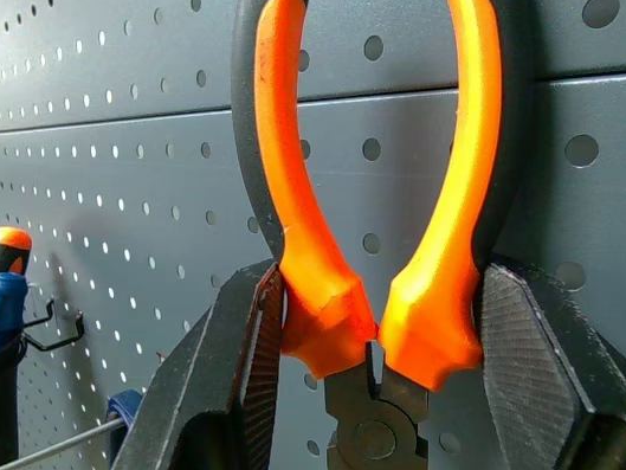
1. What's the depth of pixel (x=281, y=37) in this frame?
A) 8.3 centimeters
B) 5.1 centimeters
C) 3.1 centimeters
A)
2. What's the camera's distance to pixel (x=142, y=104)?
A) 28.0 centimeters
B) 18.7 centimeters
B)
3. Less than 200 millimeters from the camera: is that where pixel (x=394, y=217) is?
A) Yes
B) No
A)
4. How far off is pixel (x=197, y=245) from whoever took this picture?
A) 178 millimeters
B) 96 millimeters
A)
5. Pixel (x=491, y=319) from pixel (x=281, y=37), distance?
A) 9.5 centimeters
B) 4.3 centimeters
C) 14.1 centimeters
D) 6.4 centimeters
D)
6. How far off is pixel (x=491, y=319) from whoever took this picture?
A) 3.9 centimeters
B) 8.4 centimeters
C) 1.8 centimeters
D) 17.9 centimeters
B)
